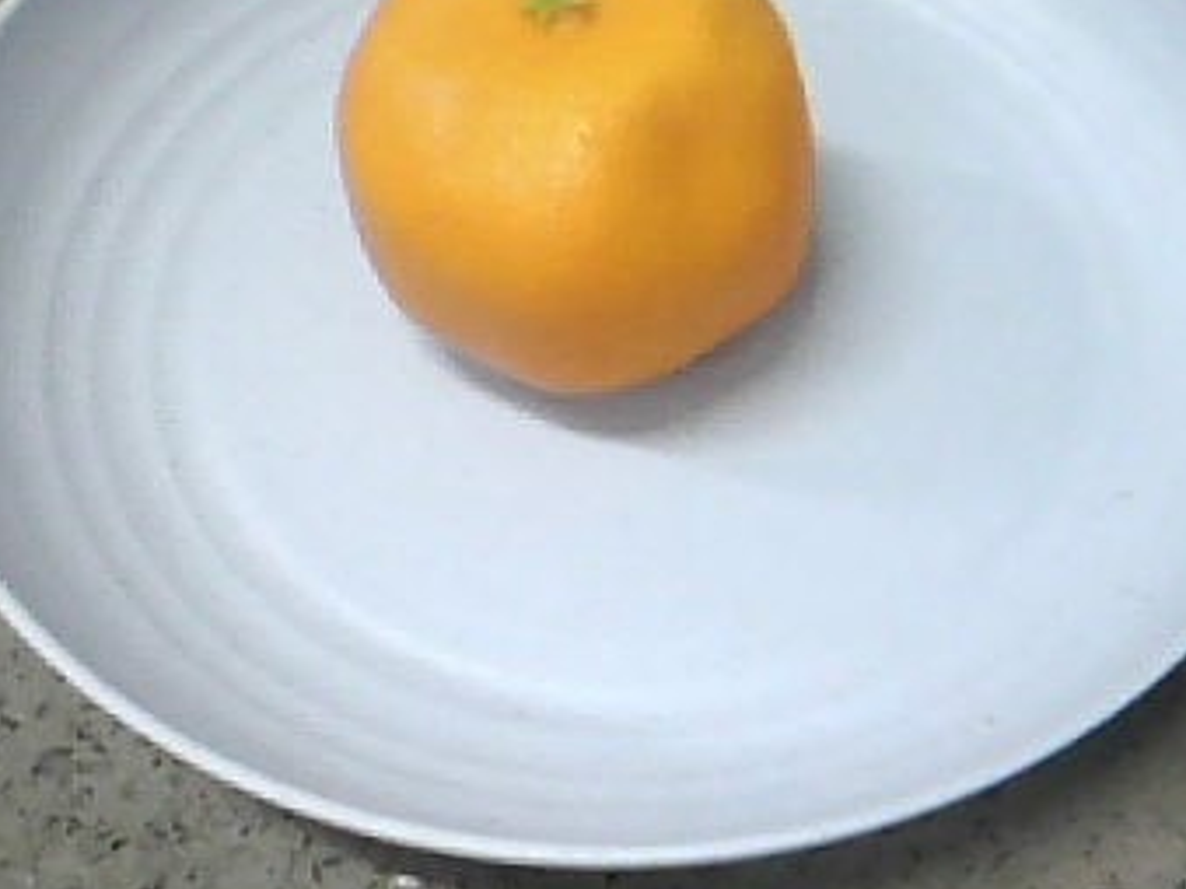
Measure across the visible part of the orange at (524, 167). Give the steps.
Actual span ≈ 7.0 cm
Edges: (354, 210), (802, 98)
Span in the image = √((802 - 354)² + (210 - 98)²) = 462 px
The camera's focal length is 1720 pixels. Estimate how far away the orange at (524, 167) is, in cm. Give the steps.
Distance from the camera = focal length · actual span / span in the image = 1720 · 7.0 / 462 = 26.1 cm
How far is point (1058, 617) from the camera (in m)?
0.271
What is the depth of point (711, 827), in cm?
23.7
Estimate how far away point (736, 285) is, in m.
0.267
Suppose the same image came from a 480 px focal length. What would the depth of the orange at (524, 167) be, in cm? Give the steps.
Distance from the camera = focal length · actual span / span in the image = 480 · 7.0 / 462 = 7.3 cm
